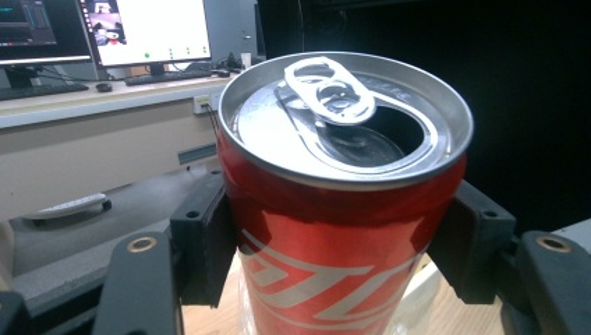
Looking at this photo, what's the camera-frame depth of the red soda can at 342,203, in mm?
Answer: 61 mm
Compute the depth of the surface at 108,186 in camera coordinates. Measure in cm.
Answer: 137.2 cm
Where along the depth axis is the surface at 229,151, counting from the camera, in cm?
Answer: 6.9 cm
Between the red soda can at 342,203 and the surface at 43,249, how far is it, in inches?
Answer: 78.0 in
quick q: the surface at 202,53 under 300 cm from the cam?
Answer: yes
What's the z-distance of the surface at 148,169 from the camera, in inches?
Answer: 57.5 in
